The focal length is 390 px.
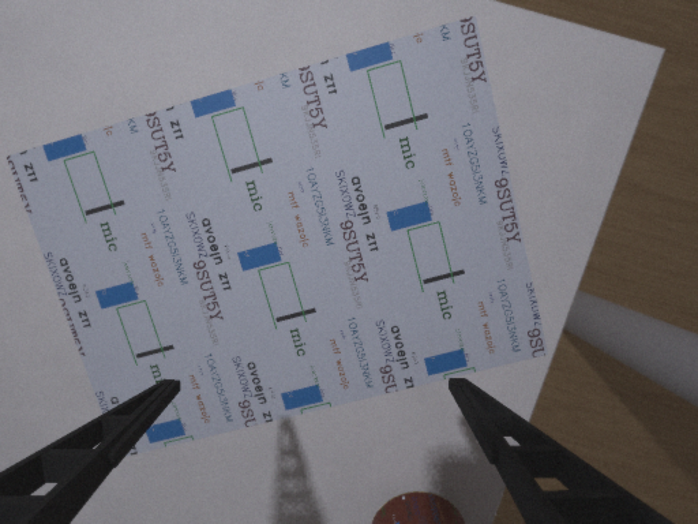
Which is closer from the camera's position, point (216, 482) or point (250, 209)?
point (250, 209)

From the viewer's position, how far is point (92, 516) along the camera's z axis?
27.6 centimetres

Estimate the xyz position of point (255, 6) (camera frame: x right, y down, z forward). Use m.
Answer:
(-0.054, -0.149, 0.227)

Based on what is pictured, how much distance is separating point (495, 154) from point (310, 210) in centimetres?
11.7

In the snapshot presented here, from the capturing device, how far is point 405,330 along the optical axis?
0.251 m

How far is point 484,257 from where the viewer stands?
9.56 inches

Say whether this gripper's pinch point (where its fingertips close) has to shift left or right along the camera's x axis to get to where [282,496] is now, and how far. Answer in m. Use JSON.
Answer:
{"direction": "left", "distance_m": 0.033}

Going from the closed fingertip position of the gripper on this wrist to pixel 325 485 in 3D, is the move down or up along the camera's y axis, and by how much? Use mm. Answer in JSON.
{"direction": "down", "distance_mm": 108}

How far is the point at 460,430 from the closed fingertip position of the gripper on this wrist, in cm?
15.8

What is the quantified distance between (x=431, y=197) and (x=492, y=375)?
0.402ft

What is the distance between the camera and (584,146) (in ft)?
0.763

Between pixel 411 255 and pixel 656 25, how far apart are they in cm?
94.7

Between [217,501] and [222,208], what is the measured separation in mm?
203

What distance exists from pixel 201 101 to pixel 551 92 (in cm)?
20.8

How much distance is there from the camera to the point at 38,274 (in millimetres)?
253

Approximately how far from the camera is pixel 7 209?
0.812 feet

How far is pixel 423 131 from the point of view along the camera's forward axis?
234 mm

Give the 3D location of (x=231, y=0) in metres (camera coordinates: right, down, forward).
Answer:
(-0.069, -0.152, 0.227)

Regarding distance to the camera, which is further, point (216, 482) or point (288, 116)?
point (216, 482)

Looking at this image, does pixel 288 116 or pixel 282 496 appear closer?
pixel 288 116

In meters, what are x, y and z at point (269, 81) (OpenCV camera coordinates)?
(-0.048, -0.108, 0.232)

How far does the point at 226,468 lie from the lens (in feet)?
0.879

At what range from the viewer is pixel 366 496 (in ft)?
0.878

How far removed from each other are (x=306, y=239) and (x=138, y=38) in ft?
0.506

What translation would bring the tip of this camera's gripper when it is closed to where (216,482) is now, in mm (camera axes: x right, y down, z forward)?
(-79, 107, 125)
